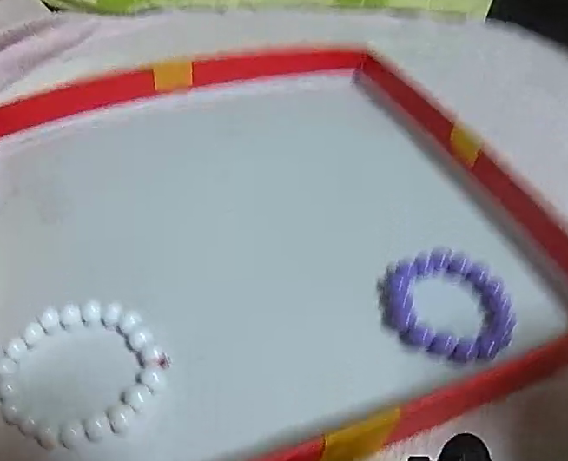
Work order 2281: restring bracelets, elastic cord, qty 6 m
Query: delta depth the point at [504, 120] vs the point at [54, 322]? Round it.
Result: Just about 19 cm.
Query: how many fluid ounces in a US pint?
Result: 16 fluid ounces
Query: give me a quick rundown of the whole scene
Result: Two beaded bracelets, one white and one purple, are lying on a pale surface inside a red border with yellow patches. The white one is at the lower left and the purple one is at the right. Around the border there's whitish material, with something yellow-green at the top edge.
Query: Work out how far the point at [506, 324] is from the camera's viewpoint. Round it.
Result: Around 20 cm.
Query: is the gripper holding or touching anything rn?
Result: Nothing that can be seen
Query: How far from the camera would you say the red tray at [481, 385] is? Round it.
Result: Looks like 16 cm.
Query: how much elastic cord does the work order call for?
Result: 6 m
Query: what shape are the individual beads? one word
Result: Round
